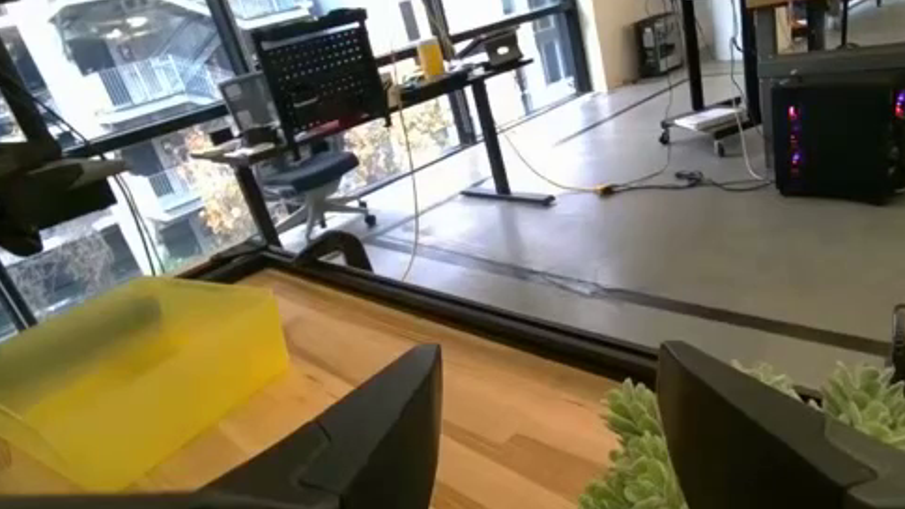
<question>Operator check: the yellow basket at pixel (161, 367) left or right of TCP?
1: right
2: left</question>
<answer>2</answer>
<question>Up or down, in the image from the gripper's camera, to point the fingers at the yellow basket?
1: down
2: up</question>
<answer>1</answer>
